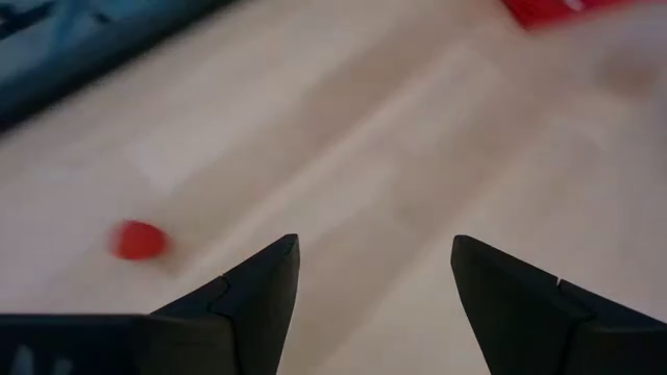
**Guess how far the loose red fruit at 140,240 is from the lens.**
188 millimeters.

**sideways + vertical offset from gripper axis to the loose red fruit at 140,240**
Left: 120 millimeters, down: 34 millimeters.

